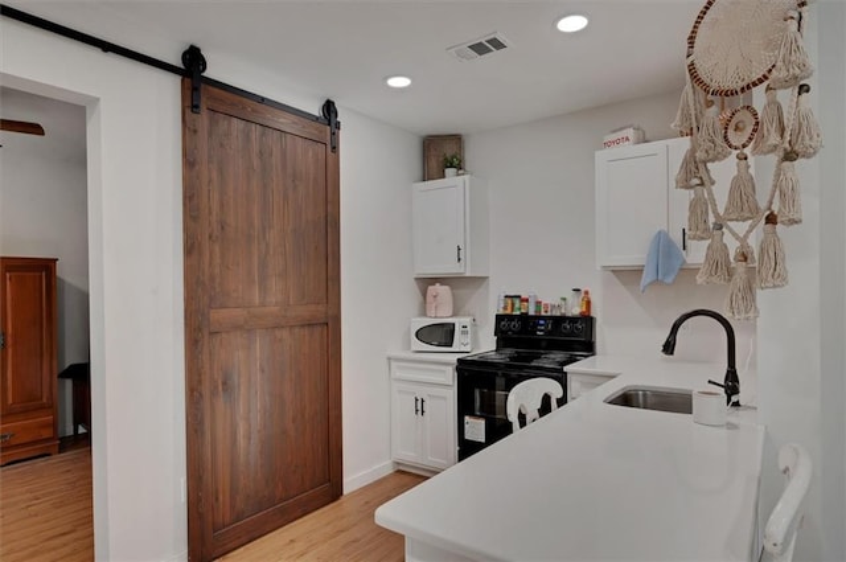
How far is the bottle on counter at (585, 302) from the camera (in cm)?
334.6
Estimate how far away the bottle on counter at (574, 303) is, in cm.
342.4
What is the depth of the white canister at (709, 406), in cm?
158.2
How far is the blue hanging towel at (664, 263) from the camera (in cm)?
277.9
